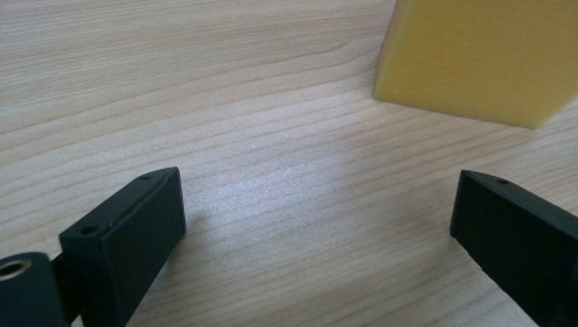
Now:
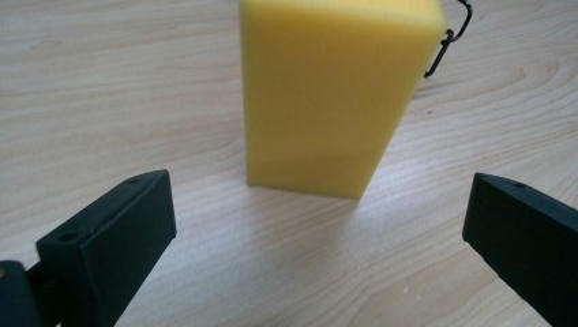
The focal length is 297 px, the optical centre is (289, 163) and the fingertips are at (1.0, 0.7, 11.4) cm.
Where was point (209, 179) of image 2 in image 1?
[321, 88]
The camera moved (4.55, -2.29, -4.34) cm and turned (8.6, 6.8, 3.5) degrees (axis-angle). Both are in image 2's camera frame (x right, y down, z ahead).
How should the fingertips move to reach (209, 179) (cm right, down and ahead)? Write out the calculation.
Match in image 1: (321, 88)
Lens distortion: small
Corrected for the turn = (321, 88) rotated by (-8.6, -6.8, -3.5) degrees = (282, 134)
Disparity in x = 282 - 209 = 73 px
Pixels from centre = 282 - 289 = -7 px
Depth = (focal length · move right - pixels from centre · move ahead) / disparity = (297 · 4.55 - (-7) · (-4.34)) / 73 = (1351.35 - 30.38) / 73 = 1320.97 / 73 = 18.1 cm
Right of the camera = (x - centre x) · depth / focal length = (209 - 289) · 18.1 / 297 = -4.9 cm
Down from the camera = (y - centre y) · depth / focal length = (179 - 163) · 18.1 / 297 = 1.0 cm
Offset = (right, down, depth) - fingertips = (-4.9, 1.0, 18.1) - (1.0, 0.7, 11.4) = (-5.9, 0.3, 6.7) cm
Between the fingers? no
